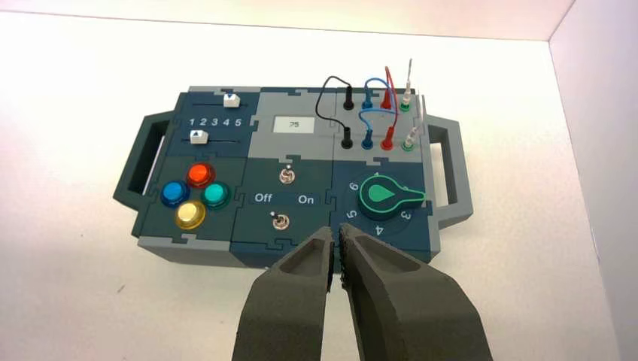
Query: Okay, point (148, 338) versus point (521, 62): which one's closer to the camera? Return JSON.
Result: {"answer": "point (148, 338)"}
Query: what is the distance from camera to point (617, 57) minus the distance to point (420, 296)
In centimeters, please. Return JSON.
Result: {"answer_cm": 31.9}
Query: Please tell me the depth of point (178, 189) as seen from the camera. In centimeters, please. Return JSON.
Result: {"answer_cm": 35.3}
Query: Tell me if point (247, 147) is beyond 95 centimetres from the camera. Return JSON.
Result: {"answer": false}
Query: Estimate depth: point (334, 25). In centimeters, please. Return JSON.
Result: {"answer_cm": 54.8}
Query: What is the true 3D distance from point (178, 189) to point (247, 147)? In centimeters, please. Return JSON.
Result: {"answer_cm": 9.1}
